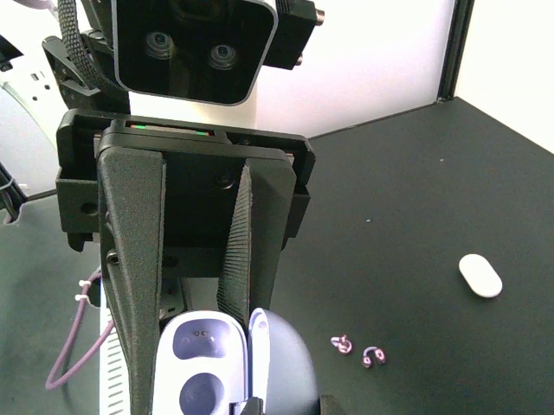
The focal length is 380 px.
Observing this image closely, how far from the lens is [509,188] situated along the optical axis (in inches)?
25.24

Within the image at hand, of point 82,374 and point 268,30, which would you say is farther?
point 82,374

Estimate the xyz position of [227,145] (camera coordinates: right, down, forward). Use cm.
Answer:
(-1.8, -2.3, 13.9)

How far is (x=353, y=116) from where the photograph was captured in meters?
0.917

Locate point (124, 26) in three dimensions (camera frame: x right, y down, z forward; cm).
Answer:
(-3.9, -4.6, 9.5)

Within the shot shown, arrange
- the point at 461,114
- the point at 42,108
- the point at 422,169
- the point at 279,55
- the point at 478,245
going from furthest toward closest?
the point at 461,114 > the point at 422,169 > the point at 478,245 > the point at 42,108 > the point at 279,55

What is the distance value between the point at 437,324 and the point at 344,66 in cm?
58.2

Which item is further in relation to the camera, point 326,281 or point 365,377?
point 326,281

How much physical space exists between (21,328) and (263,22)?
24.03 inches

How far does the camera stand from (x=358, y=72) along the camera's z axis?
846 millimetres

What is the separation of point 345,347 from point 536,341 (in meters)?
0.229

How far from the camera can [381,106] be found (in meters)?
0.926

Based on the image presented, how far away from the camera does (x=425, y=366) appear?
0.438m

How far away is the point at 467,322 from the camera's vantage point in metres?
0.471

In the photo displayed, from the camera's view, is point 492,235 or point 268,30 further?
point 492,235

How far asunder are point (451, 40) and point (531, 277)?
601 millimetres

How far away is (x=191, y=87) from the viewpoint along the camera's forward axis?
4.51 inches

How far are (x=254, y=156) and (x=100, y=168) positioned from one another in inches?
1.99

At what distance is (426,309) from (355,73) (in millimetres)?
565

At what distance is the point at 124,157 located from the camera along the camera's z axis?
0.118m

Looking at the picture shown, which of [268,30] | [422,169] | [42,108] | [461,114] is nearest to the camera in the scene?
[268,30]

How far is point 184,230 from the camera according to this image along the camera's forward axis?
151 mm

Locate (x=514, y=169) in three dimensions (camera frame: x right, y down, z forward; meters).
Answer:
(0.439, -0.069, 0.679)
